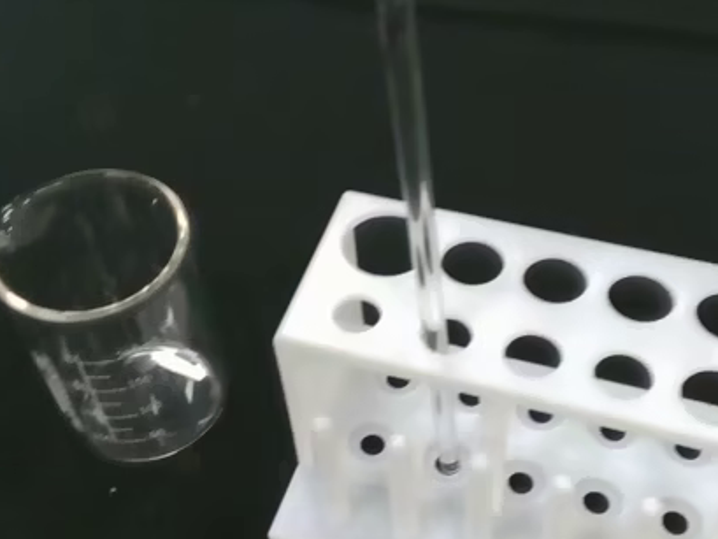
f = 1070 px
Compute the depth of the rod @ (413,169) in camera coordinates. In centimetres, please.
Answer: approx. 28.0 centimetres
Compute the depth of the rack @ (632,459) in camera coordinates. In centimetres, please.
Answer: approx. 40.1 centimetres
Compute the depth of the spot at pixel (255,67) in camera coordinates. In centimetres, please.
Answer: approx. 57.7 centimetres
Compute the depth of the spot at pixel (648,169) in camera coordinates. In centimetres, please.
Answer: approx. 50.8 centimetres
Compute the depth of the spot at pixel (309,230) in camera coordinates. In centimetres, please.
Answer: approx. 49.8 centimetres
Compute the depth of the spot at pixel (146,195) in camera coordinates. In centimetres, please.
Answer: approx. 38.8 centimetres
